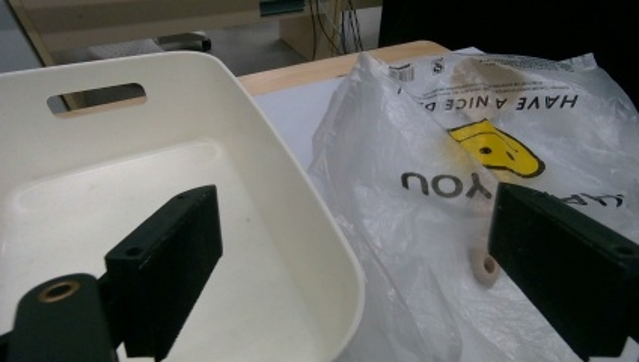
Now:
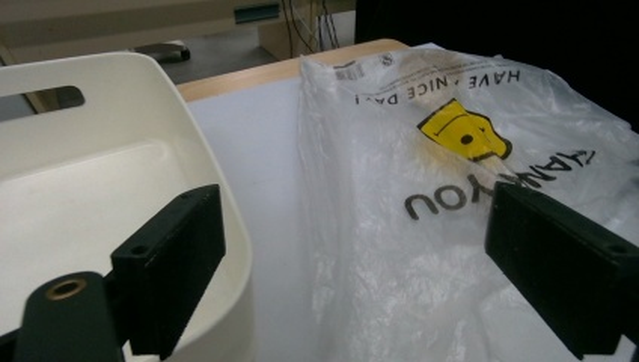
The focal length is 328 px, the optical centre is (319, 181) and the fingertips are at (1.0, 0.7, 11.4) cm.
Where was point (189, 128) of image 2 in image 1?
[260, 129]
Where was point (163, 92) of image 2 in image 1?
[227, 93]
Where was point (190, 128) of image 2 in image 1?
[263, 130]
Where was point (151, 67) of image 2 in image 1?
[217, 67]
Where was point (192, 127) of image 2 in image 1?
[266, 128]
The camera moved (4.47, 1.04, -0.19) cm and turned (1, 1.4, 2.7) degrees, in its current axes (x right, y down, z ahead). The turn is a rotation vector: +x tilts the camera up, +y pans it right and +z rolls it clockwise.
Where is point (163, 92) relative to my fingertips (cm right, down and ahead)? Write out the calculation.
Same point in image 1: (227, 93)
Lens distortion: small
With the camera's turn undone = (227, 93) rotated by (-1, -1.4, -2.7) degrees = (215, 103)
Shift in x = 215 - 163 = 52 px
Pixels from centre = 215 - 319 = -104 px
Depth = (focal length × move right - pixels from centre × move ahead) / shift = (328 × 4.47 - (-104) × (-0.19)) / 52 = (1466.16 - 19.76) / 52 = 1446.4 / 52 = 27.8 cm
Right of the camera = (x - centre x) × depth / focal length = (163 - 319) × 27.8 / 328 = -13.2 cm
Down from the camera = (y - centre y) × depth / focal length = (92 - 181) × 27.8 / 328 = -7.5 cm
Offset = (right, down, depth) - fingertips = (-13.2, -7.5, 27.8) - (1.0, 0.7, 11.4) = (-14.2, -8.2, 16.4) cm
Would closing now pinch that exact spot? no
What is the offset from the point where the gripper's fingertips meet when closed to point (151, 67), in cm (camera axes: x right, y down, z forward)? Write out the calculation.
Same point in image 1: (217, 67)
Lens distortion: small
With the camera's turn undone = (217, 67) rotated by (-1, -1.4, -2.7) degrees = (204, 78)
Shift in x = 204 - 151 = 53 px
Pixels from centre = 204 - 319 = -115 px
Depth = (focal length × move right - pixels from centre × move ahead) / shift = (328 × 4.47 - (-115) × (-0.19)) / 53 = (1466.16 - 21.85) / 53 = 1444.31 / 53 = 27.3 cm
Right of the camera ≈ -14.1 cm
Down from the camera ≈ -9.6 cm
Offset = (right, down, depth) - fingertips = (-14.1, -9.6, 27.3) - (1.0, 0.7, 11.4) = (-15.1, -10.3, 15.9) cm
Would closing now pinch that exact spot? no
